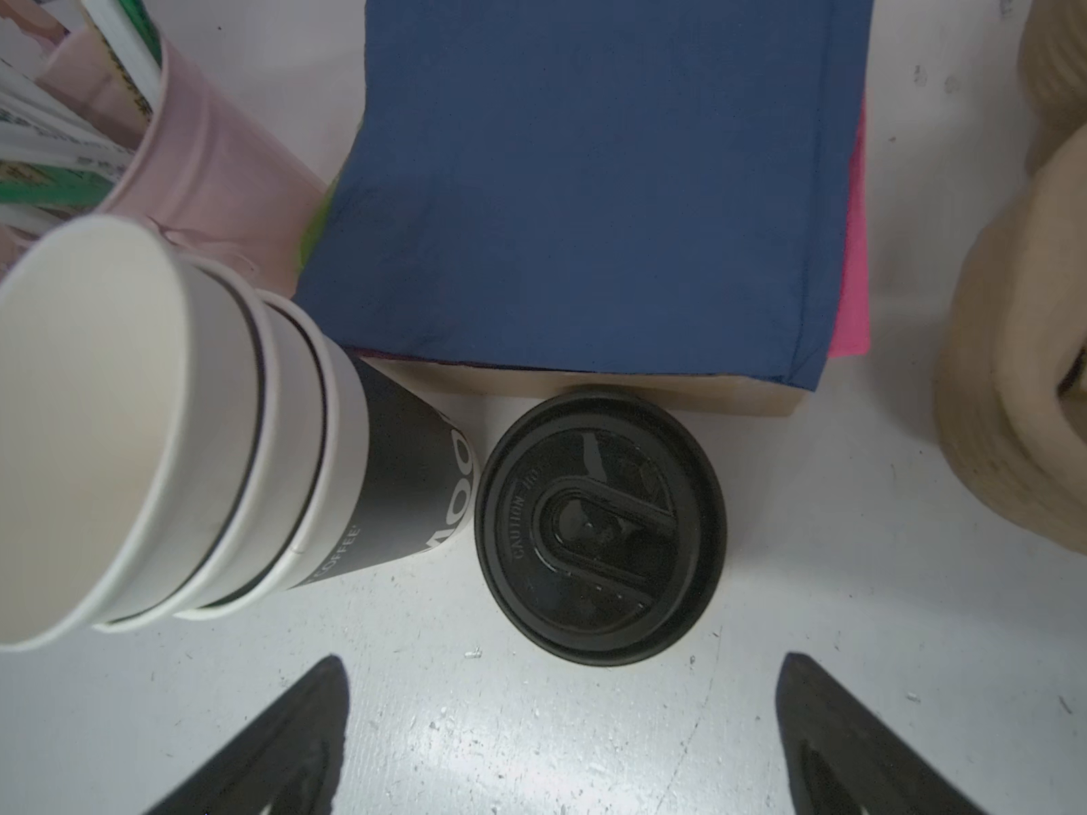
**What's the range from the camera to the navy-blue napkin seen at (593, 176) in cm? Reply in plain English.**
The navy-blue napkin seen at (593, 176) appears at a camera distance of 16.6 centimeters.

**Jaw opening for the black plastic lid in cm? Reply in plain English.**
In reality, the black plastic lid is 8.4 centimeters wide.

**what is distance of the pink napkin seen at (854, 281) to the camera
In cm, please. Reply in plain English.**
From the viewpoint of this photo, the pink napkin seen at (854, 281) is 13.2 centimeters away.

